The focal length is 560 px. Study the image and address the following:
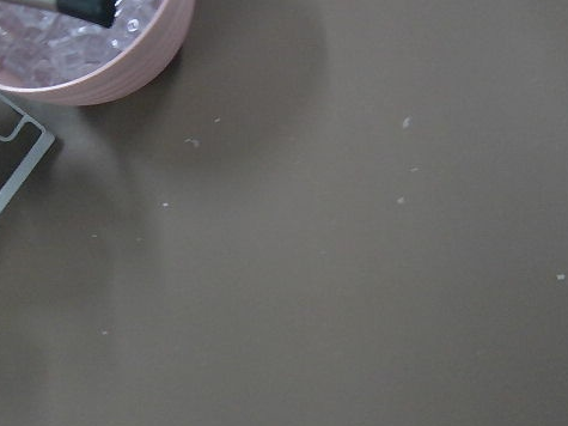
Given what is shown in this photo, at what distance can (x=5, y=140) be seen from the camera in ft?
1.543

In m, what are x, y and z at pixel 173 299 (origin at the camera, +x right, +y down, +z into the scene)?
(-0.084, 0.066, 0.421)

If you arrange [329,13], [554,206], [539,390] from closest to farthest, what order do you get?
[539,390] → [554,206] → [329,13]

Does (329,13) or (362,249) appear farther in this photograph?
(329,13)

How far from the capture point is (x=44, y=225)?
458 mm

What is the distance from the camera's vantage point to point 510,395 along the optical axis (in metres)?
0.358

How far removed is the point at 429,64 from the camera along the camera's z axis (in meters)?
0.419

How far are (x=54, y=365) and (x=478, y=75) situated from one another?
1.276 feet

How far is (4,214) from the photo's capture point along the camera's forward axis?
469mm

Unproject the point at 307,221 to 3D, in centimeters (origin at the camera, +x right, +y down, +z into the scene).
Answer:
(1.8, 0.7, 41.2)

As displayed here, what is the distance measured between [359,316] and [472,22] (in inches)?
9.22

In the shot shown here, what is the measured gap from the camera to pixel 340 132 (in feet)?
1.384

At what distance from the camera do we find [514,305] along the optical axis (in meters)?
0.369

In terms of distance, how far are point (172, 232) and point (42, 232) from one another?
115mm

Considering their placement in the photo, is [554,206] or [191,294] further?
[191,294]

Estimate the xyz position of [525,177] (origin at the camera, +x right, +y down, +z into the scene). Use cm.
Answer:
(16.7, -2.4, 38.6)

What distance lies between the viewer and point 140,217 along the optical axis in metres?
0.442

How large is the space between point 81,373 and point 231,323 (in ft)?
0.409

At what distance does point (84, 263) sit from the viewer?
0.443m

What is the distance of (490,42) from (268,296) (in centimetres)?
24.8

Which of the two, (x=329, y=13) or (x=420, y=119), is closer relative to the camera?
(x=420, y=119)

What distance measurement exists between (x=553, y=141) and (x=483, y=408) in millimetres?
187

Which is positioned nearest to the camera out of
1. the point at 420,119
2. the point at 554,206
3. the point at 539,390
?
the point at 539,390
